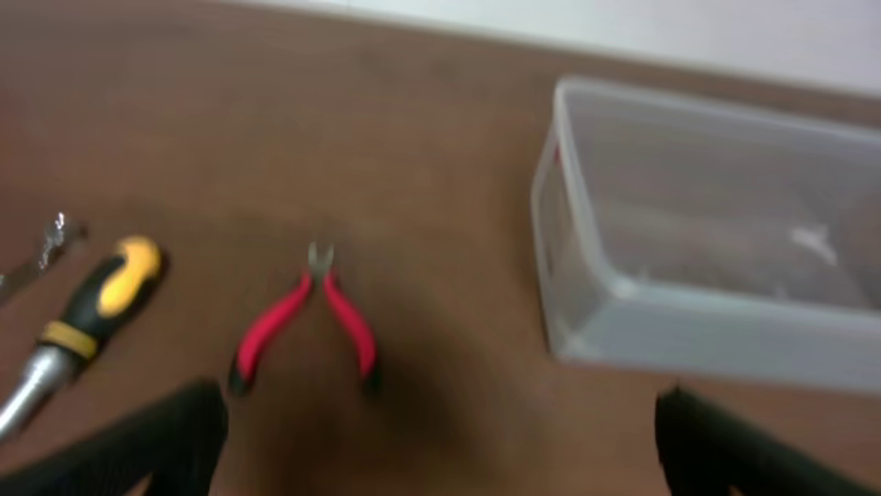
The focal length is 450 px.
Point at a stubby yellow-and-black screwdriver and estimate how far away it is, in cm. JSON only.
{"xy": [112, 295], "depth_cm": 24.0}
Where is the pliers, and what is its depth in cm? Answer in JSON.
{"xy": [282, 310], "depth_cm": 27.2}
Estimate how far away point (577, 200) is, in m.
0.232
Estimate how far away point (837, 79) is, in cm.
62.5
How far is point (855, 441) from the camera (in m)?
0.286
